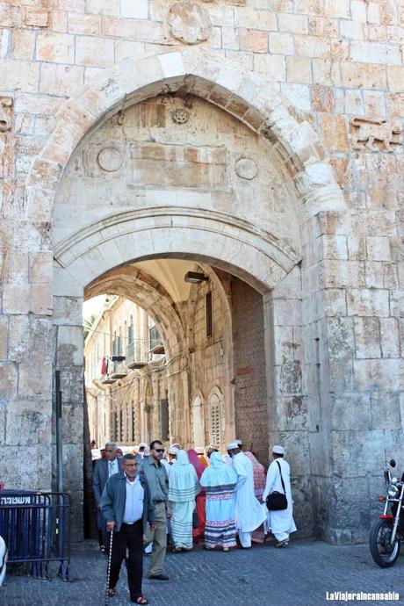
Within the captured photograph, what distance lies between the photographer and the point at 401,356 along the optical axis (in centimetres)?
955

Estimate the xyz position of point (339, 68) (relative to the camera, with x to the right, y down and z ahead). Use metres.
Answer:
(1.93, -3.28, 10.17)

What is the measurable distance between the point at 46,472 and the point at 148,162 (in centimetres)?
434

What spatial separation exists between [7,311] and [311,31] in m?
5.71

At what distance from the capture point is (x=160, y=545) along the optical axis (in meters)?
7.12

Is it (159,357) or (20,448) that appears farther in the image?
(159,357)

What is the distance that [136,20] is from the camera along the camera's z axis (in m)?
9.54

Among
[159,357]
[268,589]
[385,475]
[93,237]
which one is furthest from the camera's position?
[159,357]

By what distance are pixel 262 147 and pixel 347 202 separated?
1481 mm

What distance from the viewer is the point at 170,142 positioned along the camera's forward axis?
10047 mm

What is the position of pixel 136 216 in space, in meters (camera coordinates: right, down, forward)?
(-0.86, -1.14, 9.59)

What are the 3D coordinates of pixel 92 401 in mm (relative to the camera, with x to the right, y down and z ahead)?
(-6085, 5498, 40406)

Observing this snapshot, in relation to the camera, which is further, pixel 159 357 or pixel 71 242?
pixel 159 357

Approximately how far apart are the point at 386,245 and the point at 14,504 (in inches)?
230

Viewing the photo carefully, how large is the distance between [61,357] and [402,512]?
4.39 m

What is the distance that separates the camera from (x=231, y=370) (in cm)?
1298

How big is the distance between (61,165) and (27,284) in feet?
5.12

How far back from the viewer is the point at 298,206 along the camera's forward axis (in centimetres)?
1020

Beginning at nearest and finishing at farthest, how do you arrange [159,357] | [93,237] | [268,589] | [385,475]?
1. [268,589]
2. [385,475]
3. [93,237]
4. [159,357]

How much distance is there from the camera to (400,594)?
630cm

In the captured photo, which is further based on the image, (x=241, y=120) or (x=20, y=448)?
(x=241, y=120)

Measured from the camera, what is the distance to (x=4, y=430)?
8078mm

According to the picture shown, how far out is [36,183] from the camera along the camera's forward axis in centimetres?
881
